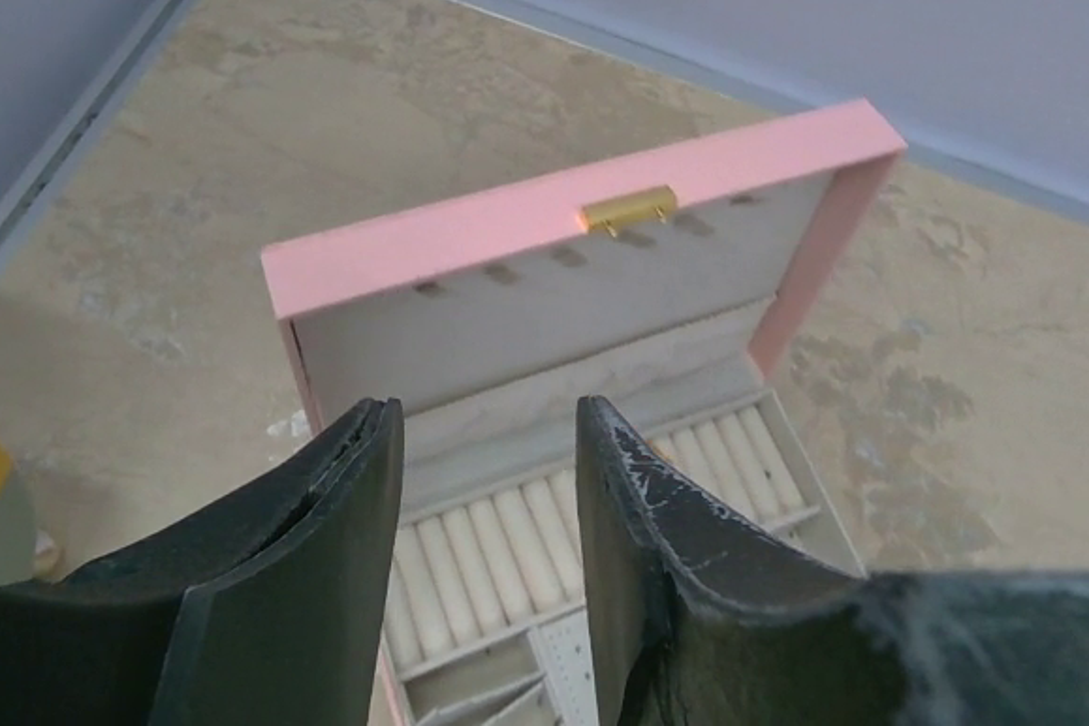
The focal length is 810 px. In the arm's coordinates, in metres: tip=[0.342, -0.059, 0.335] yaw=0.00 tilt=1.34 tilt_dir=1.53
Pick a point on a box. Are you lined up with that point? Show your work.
Box: at (614, 279)
Where the gripper would land, going straight down: (429, 600)
Error right in the picture ≈ 0.058 m
Error up in the picture ≈ 0.099 m
Picture right, in the arm's axes = (cos(yaw), sin(yaw)) = (cos(0.00), sin(0.00)) = (1.000, 0.000)
Picture up, in the arm's axes = (-sin(yaw), cos(yaw)) = (0.000, 1.000)
Move = error right × picture right + error up × picture up = 0.058 × (1.000, 0.000) + 0.099 × (0.000, 1.000) = (0.058, 0.099) m
New position = tip + move = (0.342, -0.059) + (0.058, 0.099) = (0.400, 0.040) m
Length of the move = √(0.058² + 0.099²) = 0.115 m
Lined up (within 0.02 m)? 0.115 ≥ 0.02, so no
